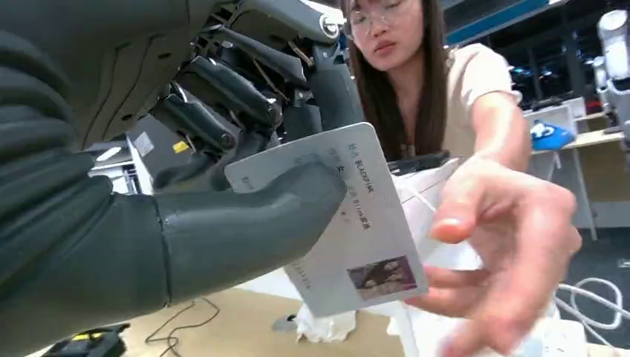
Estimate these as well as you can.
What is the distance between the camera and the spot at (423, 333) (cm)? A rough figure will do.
32
